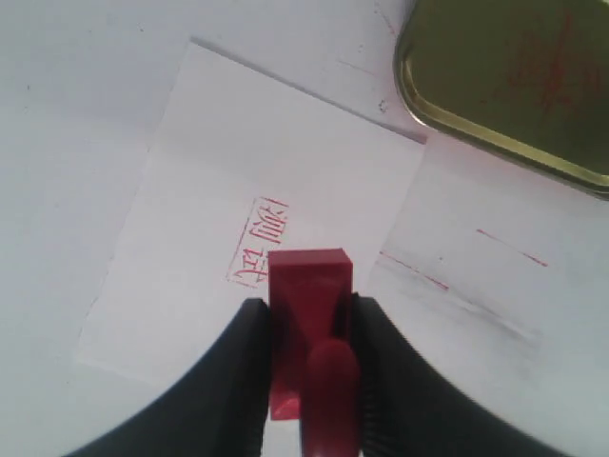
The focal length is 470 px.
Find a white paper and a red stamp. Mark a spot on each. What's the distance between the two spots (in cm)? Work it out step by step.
White paper: pixel (252, 156), depth ≈ 20.1 cm
Red stamp: pixel (267, 221), depth ≈ 20.8 cm
Offset across the image ≈ 2.9 cm
Depth offset = 20.8 - 20.1 = 0.7 cm
Total distance = sqrt(offset across the image^2 + depth offset^2) = sqrt(2.9^2 + 0.7^2) = 3.0 cm
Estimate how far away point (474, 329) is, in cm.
22.5
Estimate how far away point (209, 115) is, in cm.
19.7
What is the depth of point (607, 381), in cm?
23.5
